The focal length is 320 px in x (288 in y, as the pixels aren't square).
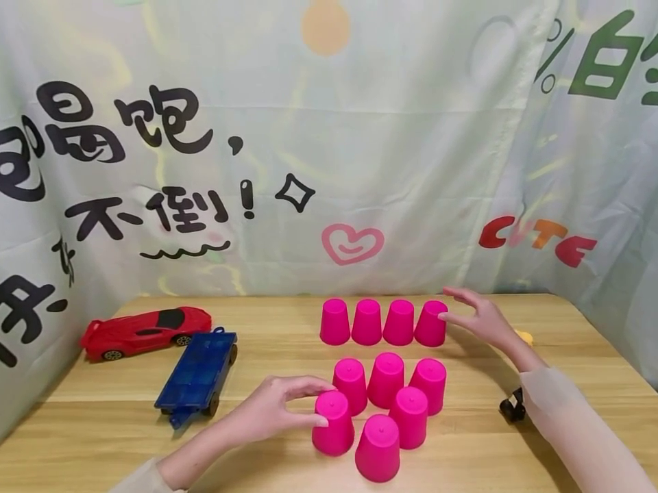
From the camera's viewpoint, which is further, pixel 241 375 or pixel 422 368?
pixel 241 375

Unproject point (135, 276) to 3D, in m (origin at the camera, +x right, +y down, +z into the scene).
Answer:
(-0.419, 0.073, 0.726)

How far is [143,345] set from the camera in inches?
23.66

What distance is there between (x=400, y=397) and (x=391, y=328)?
7.32 inches

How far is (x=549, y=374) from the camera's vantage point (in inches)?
16.42

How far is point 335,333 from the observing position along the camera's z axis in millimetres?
607

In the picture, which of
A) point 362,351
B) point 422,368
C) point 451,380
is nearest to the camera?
point 422,368

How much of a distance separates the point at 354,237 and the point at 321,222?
2.85 inches

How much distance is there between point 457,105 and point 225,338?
22.90 inches

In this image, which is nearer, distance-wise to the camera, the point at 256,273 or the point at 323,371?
the point at 323,371

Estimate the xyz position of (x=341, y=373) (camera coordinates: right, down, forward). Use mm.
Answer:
(19, 203, 463)

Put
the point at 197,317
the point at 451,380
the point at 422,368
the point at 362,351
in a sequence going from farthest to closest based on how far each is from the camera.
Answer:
the point at 197,317 → the point at 362,351 → the point at 451,380 → the point at 422,368

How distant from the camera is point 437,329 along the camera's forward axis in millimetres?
593

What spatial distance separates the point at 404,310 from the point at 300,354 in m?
0.21

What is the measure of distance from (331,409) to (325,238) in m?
0.33

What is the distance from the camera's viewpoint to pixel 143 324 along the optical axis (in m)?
0.61

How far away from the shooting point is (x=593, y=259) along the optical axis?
0.60 meters

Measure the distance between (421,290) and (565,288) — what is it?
0.31 meters

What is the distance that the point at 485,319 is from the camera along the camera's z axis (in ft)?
1.64

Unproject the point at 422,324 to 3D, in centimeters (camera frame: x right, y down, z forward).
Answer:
(17.6, 16.3, 59.7)

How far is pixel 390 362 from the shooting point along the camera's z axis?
469 millimetres

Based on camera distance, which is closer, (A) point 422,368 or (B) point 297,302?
(A) point 422,368

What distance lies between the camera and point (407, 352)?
0.59 metres
